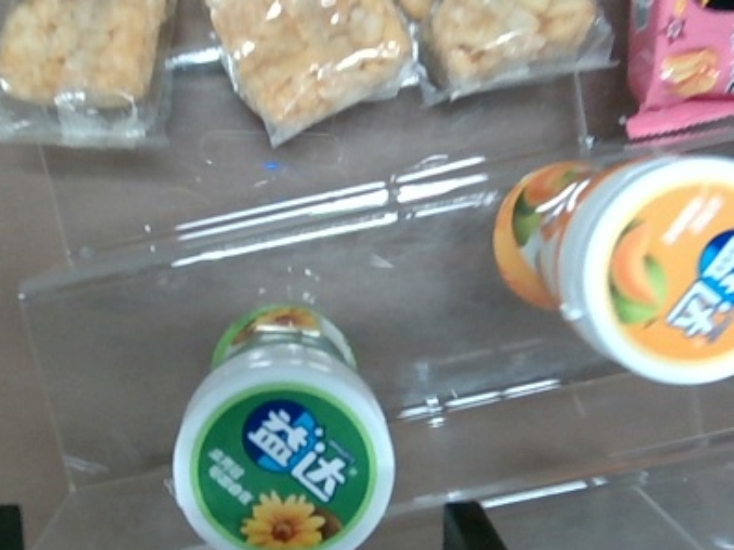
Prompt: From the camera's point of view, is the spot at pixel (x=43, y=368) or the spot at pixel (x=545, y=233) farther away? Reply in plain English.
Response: Measured from the camera, the farther of the spot at pixel (x=545, y=233) and the spot at pixel (x=43, y=368) is the spot at pixel (x=43, y=368).

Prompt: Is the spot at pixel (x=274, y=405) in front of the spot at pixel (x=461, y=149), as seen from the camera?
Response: yes

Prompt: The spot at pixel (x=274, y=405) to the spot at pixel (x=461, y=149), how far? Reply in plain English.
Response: A straight line from the spot at pixel (x=274, y=405) to the spot at pixel (x=461, y=149) would be 20.2 cm long.

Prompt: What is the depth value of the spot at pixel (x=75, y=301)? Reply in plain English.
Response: In camera coordinates, the spot at pixel (x=75, y=301) has a depth of 32.8 cm.

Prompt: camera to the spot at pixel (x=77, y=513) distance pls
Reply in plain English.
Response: Seen from the camera, the spot at pixel (x=77, y=513) lies at a depth of 32.6 cm.

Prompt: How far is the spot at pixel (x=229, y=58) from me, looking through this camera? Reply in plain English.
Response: Along the camera's viewing axis, the spot at pixel (x=229, y=58) is 28.9 cm out.

